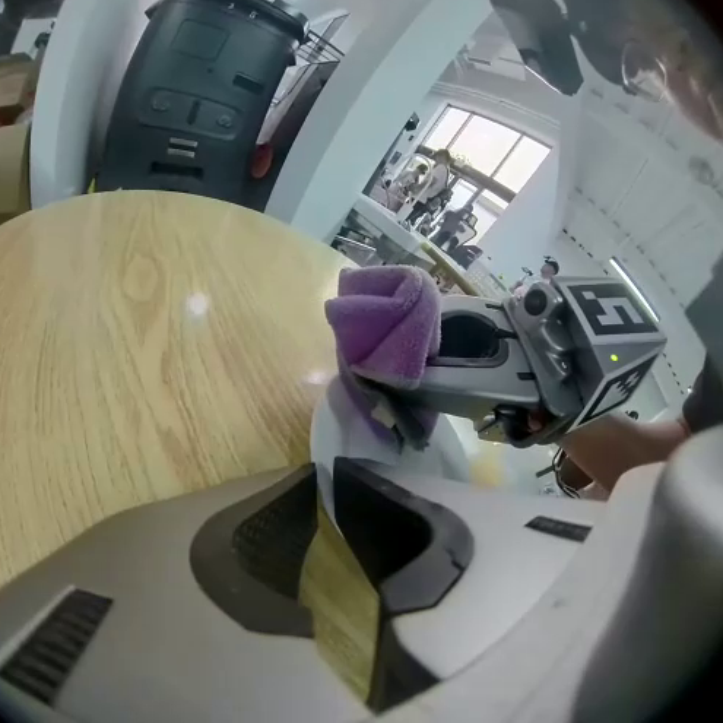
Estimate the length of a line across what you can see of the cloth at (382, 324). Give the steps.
Real size: about 6.2 cm
Edges: (382, 266), (382, 383)
Size in pixels = 383 - 266 = 117 px
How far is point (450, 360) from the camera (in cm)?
11.8
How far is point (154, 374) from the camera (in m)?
0.095
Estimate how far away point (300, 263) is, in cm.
26.3
